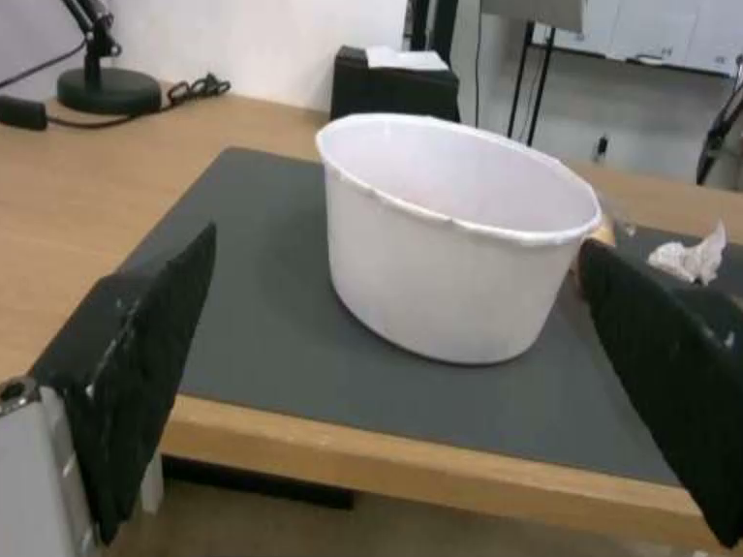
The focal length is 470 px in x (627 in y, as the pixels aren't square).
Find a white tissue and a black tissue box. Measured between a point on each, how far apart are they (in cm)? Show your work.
White tissue: pixel (694, 263), depth ~ 49.9 cm
Black tissue box: pixel (364, 89), depth ~ 72.7 cm
Difference in the image plane ~ 40.3 cm
Depth difference = 72.7 - 49.9 = 22.8 cm
Total distance = sqrt(difference in the image plane**2 + depth difference**2) = sqrt(40.3**2 + 22.8**2) = 46.3 cm
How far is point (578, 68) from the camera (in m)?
2.790
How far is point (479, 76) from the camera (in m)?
2.795
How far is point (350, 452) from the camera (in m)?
0.288
